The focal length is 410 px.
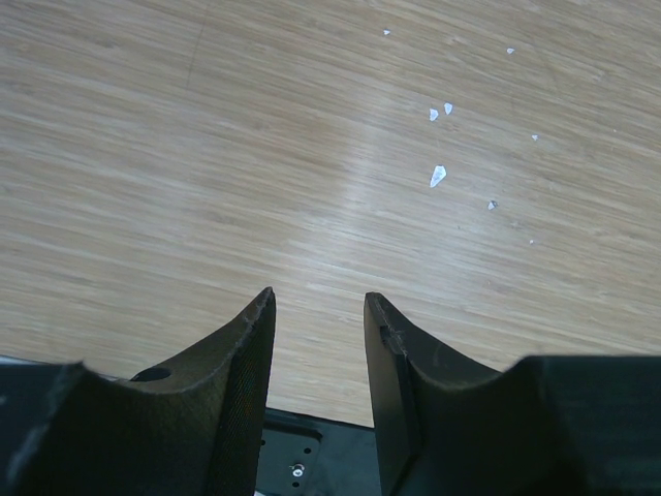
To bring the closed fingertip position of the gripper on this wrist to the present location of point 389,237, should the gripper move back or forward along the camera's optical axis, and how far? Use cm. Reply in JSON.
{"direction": "forward", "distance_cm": 14.8}

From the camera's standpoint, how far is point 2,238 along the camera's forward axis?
0.280m

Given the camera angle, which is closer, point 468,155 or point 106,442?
point 106,442

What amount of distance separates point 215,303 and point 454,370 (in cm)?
25.5

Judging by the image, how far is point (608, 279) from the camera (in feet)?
1.048

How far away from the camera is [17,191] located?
271 mm

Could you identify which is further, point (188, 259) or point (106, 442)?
point (188, 259)

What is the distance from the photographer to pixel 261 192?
0.281 metres

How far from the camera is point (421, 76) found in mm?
262

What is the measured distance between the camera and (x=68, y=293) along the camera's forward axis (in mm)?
297

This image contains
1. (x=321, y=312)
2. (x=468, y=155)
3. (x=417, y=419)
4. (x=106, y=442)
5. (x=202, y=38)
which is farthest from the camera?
(x=321, y=312)

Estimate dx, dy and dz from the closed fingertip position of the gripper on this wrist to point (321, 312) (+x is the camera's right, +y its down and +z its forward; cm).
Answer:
(-0.4, 3.0, 16.5)

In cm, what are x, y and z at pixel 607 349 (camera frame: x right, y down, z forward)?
(23.7, 8.5, 34.3)

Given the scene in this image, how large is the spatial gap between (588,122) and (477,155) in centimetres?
7.9

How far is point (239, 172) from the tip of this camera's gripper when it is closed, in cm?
15.7

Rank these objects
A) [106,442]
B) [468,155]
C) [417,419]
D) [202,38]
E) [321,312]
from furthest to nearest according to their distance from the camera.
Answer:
[321,312] → [468,155] → [202,38] → [417,419] → [106,442]

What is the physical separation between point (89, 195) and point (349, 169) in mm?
179

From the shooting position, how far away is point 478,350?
0.336m

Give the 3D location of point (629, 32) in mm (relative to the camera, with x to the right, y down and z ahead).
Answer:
(193, -141, 260)

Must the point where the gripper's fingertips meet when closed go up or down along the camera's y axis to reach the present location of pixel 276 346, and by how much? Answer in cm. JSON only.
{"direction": "down", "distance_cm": 5.8}

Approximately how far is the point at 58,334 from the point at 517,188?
0.361m

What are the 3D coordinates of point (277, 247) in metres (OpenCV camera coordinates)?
(-0.039, -0.002, 0.295)

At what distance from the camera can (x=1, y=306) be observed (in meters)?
0.297

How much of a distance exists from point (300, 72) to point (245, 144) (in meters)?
0.058

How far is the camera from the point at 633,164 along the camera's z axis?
0.289 metres

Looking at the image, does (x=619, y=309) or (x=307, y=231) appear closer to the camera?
(x=307, y=231)

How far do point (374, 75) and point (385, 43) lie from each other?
2.0 centimetres
